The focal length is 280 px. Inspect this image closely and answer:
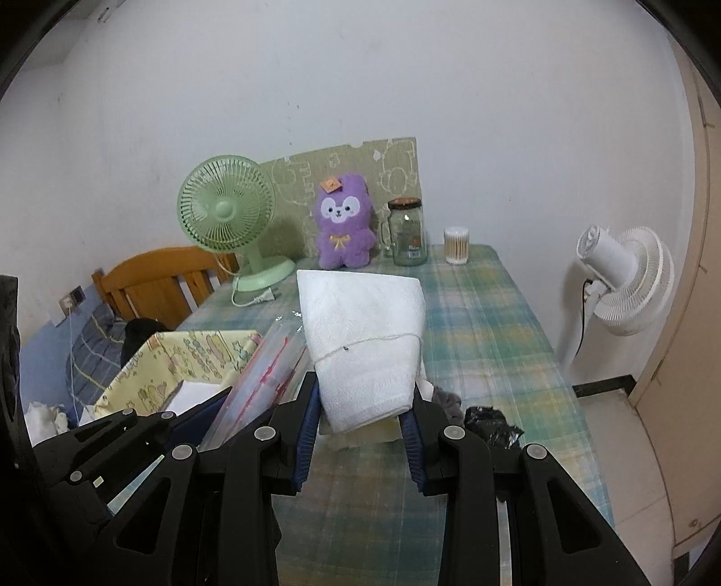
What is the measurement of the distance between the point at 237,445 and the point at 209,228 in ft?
1.831

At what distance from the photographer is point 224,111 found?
545 millimetres

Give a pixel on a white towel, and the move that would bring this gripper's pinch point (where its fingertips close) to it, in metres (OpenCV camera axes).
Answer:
[365, 347], offset (0.002, -0.022, -0.021)

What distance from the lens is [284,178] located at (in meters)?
0.646

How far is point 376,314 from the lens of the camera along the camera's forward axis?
0.119 m

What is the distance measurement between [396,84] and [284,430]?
0.694 m

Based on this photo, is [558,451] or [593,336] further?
[593,336]

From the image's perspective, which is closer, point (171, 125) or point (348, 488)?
point (348, 488)

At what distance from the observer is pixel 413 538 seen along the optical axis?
17.0 cm

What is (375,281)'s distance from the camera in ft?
0.451

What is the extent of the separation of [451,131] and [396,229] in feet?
0.932

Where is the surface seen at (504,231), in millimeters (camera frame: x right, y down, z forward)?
(379, -204, 629)

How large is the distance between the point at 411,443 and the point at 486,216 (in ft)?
2.229

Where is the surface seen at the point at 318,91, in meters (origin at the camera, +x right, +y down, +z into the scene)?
(-0.096, -0.525, 0.509)

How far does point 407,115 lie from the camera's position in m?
0.520

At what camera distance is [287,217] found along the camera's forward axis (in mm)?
706

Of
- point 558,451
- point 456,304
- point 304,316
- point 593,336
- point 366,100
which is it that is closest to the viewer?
point 304,316

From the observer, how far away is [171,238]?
77.9 centimetres
